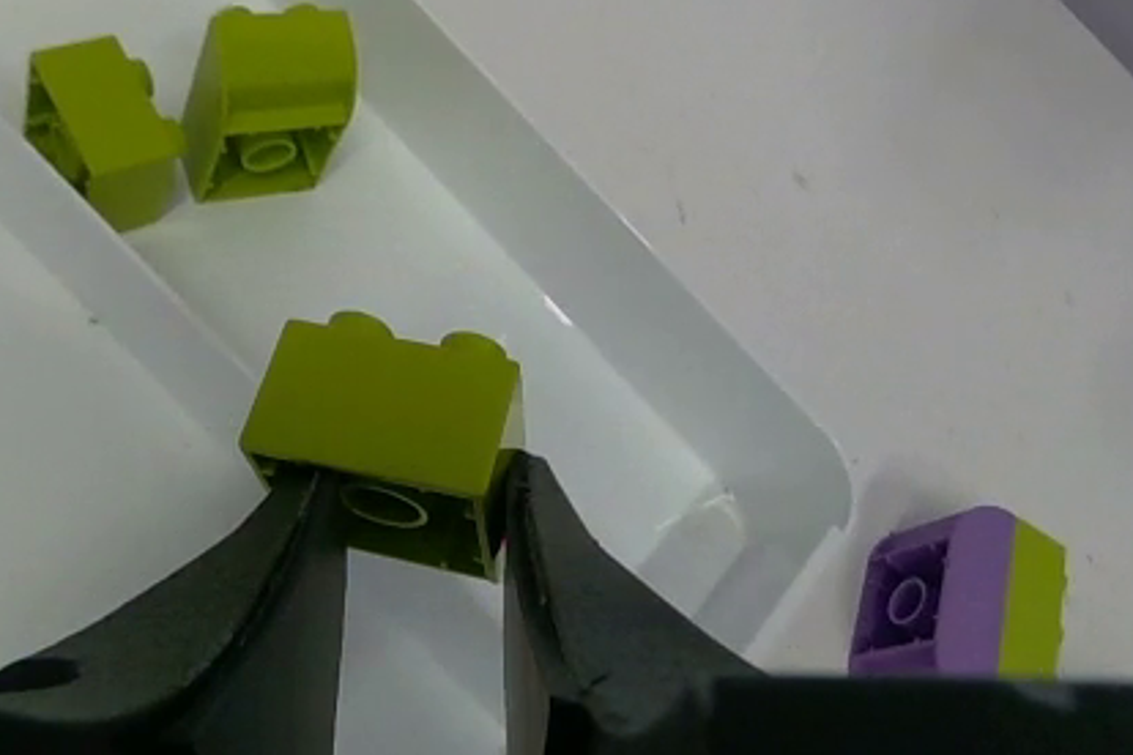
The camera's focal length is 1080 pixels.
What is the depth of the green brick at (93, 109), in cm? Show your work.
Actual span ~ 4.0 cm
Edge pixels: (35, 51), (174, 191)
Apparent span = sqrt((174 - 35)**2 + (191 - 51)**2) = 197 px
Depth = focal length * actual span / apparent span = 1080 * 4.0 / 197 = 21.9 cm
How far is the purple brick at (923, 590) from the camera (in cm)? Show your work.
Actual span ~ 3.6 cm
Edge pixels: (864, 583), (1005, 601)
Apparent span = sqrt((1005 - 864)**2 + (601 - 583)**2) = 142 px
Depth = focal length * actual span / apparent span = 1080 * 3.6 / 142 = 27.4 cm
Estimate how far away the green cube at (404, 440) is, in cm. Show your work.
Actual span ~ 3.3 cm
Edge pixels: (252, 409), (507, 461)
Apparent span = sqrt((507 - 252)**2 + (461 - 409)**2) = 260 px
Depth = focal length * actual span / apparent span = 1080 * 3.3 / 260 = 13.7 cm
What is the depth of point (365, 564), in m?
0.237
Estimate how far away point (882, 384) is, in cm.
33.1
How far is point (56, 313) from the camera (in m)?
0.234
